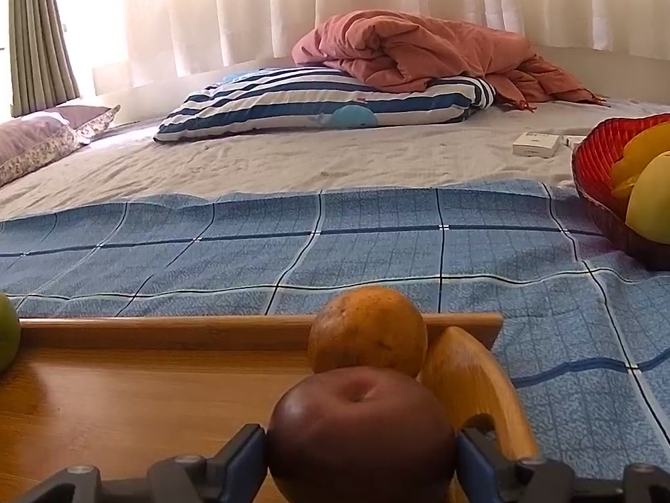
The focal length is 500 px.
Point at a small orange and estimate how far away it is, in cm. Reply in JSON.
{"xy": [369, 328], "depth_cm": 19.9}
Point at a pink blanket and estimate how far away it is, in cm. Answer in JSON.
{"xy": [422, 48], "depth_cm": 85.5}
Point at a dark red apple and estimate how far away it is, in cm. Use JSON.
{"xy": [362, 445], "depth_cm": 11.8}
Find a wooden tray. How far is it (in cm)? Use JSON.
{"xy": [122, 405], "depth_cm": 23.0}
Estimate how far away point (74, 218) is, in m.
0.491
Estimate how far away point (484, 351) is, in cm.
21.0
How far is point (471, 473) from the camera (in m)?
0.113
